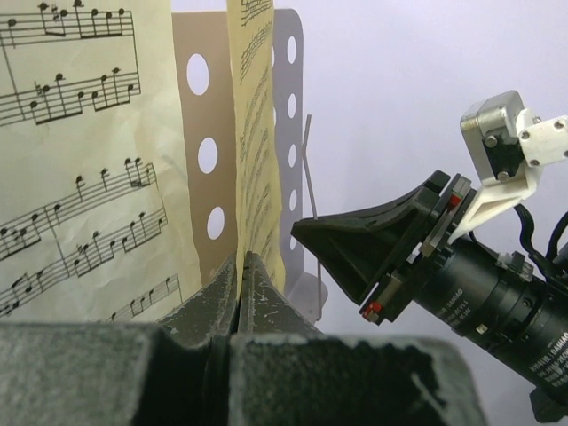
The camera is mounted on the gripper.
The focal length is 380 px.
Of the spot at (x=196, y=251) and the spot at (x=31, y=187), the camera is closer to the spot at (x=31, y=187).
The straight-line distance between the spot at (x=331, y=95) and the spot at (x=296, y=226) is 35.2cm.
The spot at (x=366, y=52) is at a depth of 56.3cm.
The estimated depth of the spot at (x=296, y=226) from the camera is 30.8cm.
Between the spot at (x=412, y=21) and the spot at (x=119, y=22), the one more in the foreground is the spot at (x=119, y=22).
